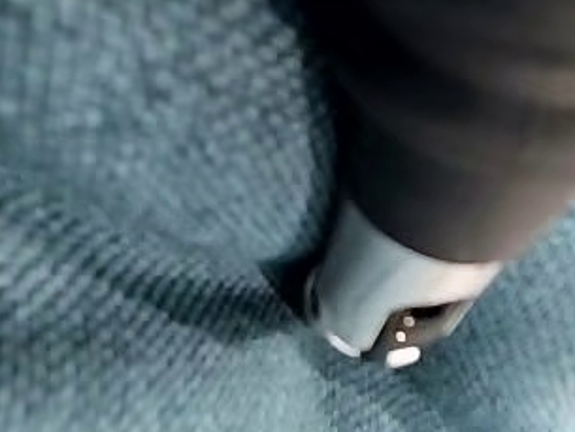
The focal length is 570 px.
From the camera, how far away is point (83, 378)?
69 millimetres

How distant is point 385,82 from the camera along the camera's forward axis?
0.215 ft

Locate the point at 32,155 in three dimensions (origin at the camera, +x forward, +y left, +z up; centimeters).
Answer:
(6.4, 2.9, 0.7)

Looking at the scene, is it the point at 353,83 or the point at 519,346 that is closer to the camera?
the point at 353,83

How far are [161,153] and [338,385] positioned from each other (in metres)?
0.05

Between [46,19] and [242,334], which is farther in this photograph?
[242,334]

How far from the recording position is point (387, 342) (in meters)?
0.09

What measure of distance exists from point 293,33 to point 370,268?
34 mm

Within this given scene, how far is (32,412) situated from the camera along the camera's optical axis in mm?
64

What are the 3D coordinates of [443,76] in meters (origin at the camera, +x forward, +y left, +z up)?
(0.063, -0.018, 0.016)

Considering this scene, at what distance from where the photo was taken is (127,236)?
0.07m

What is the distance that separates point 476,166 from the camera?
68 millimetres

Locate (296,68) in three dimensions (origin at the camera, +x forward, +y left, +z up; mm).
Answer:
(71, -1, 19)

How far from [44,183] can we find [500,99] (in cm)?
5.3

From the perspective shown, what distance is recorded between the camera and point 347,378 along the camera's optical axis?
0.10 metres

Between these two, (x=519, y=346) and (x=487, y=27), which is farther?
(x=519, y=346)

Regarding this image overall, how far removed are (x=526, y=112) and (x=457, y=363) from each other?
0.05 metres

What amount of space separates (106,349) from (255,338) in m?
0.02

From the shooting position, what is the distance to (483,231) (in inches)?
2.90

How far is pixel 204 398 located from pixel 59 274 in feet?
0.09

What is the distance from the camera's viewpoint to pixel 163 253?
0.252 ft
